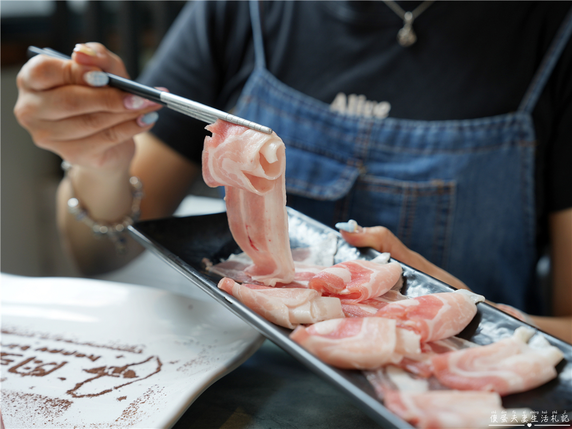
### Could you tell me the width of the chopstick seen at (163, 98) in inches? Format: JSON
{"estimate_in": 0.3}

